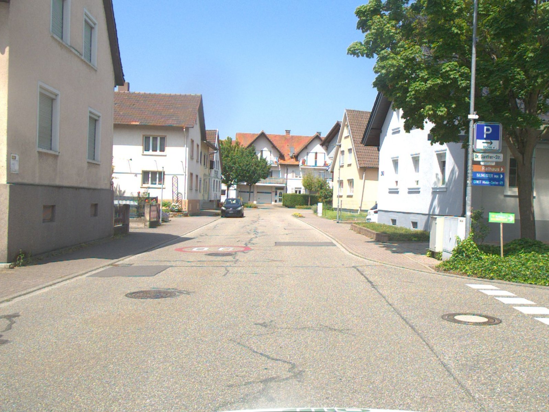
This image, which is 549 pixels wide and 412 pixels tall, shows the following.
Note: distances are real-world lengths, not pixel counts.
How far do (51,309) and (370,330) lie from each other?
14.6 ft

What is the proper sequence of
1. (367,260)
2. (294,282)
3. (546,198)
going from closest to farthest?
1. (294,282)
2. (367,260)
3. (546,198)

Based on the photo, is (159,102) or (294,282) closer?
(294,282)

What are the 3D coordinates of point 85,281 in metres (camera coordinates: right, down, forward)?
(-3.61, 1.37, 10.76)

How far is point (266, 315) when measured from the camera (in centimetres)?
753

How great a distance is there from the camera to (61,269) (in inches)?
473

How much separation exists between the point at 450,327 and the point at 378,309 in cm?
123

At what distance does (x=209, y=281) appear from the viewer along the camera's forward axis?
10.5 metres

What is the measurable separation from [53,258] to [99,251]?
6.74 ft

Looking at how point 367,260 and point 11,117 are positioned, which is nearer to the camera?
point 11,117

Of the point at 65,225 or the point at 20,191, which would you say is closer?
the point at 20,191

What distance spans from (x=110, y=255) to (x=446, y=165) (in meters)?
13.0

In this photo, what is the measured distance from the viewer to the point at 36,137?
42.4 ft

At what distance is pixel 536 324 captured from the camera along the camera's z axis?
7013 mm

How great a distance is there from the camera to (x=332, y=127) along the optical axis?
2499 inches

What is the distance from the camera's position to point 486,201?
65.6 feet

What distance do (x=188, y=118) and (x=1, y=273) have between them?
3140 centimetres

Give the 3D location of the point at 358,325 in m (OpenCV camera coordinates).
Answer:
(1.04, 1.42, 6.90)

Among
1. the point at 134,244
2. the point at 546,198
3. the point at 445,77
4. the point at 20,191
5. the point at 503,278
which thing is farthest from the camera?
the point at 546,198

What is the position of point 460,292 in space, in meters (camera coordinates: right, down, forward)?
(3.17, 1.41, 9.34)

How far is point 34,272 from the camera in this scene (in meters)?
11.3

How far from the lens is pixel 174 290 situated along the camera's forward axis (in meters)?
9.52

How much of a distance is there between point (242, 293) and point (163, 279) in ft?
7.22
